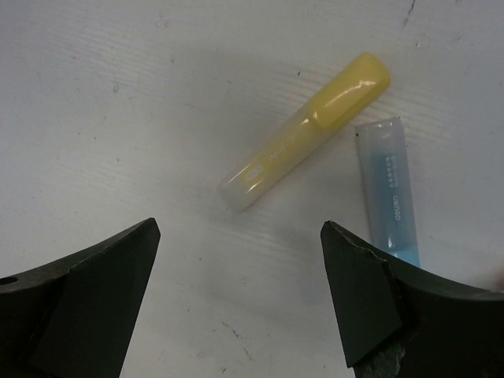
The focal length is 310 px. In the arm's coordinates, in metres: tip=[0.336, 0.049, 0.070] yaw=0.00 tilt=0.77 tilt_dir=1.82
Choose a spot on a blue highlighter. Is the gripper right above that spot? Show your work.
Blue highlighter: pixel (380, 139)
Where the gripper would land: (262, 206)
Error right in the picture ≈ 0.069 m
Error up in the picture ≈ 0.043 m
Picture right, in the arm's axes = (cos(yaw), sin(yaw)) = (cos(0.00), sin(0.00)) = (1.000, 0.000)
Picture up, in the arm's axes = (-sin(yaw), cos(yaw)) = (0.000, 1.000)
Move = error right · picture right + error up · picture up = 0.069 · (1.000, 0.000) + 0.043 · (0.000, 1.000) = (0.069, 0.043) m
Goal = tip + move = (0.336, 0.049) + (0.069, 0.043) = (0.405, 0.092) m
Distance to move = √(0.069² + 0.043²) = 0.081 m
Lined up (within 0.02 m)? 0.081 ≥ 0.02, so no
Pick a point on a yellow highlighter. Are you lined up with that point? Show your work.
Yellow highlighter: pixel (365, 79)
Where the gripper would land: (262, 206)
Error right in the picture ≈ 0.058 m
Error up in the picture ≈ 0.074 m
Picture right, in the arm's axes = (cos(yaw), sin(yaw)) = (cos(0.00), sin(0.00)) = (1.000, 0.000)
Picture up, in the arm's axes = (-sin(yaw), cos(yaw)) = (0.000, 1.000)
Move = error right · picture right + error up · picture up = 0.058 · (1.000, 0.000) + 0.074 · (0.000, 1.000) = (0.058, 0.074) m
Goal = tip + move = (0.336, 0.049) + (0.058, 0.074) = (0.394, 0.123) m
Distance to move = √(0.058² + 0.074²) = 0.094 m
Lined up (within 0.02 m)? 0.094 ≥ 0.02, so no
